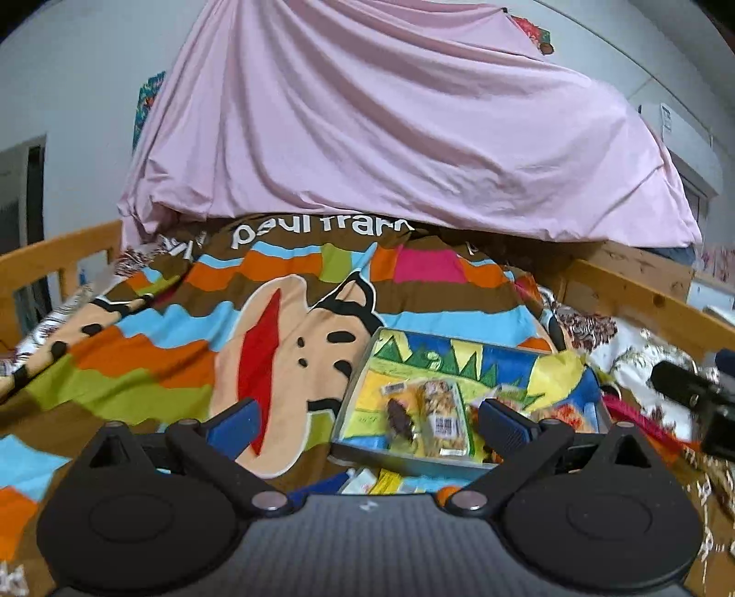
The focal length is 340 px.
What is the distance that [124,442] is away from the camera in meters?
0.070

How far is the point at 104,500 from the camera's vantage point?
4.6 centimetres

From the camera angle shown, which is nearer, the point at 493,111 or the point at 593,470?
the point at 593,470

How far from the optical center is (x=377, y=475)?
0.323m

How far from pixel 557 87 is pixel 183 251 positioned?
0.936m

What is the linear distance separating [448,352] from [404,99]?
58.4 centimetres

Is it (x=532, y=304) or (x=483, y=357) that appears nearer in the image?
(x=483, y=357)

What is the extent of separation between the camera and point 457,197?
2.289 ft

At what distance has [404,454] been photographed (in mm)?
326

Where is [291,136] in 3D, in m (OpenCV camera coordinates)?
(-0.189, -0.443, 0.723)

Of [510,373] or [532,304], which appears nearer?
[510,373]

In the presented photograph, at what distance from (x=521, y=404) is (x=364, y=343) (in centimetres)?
25.0

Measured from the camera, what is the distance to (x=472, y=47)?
2.007 ft

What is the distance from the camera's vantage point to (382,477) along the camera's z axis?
1.031ft

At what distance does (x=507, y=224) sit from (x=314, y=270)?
0.440m

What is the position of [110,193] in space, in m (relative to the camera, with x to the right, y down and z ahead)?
(-0.877, -0.426, 0.846)

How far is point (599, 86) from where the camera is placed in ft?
1.919
